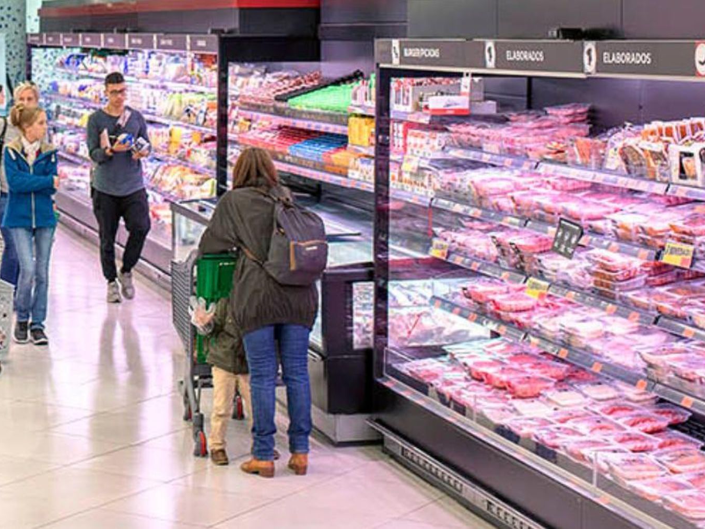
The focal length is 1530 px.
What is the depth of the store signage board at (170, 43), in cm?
1221.9
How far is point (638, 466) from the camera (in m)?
5.621
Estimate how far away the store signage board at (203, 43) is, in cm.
1135.9
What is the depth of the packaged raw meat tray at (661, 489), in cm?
545.3
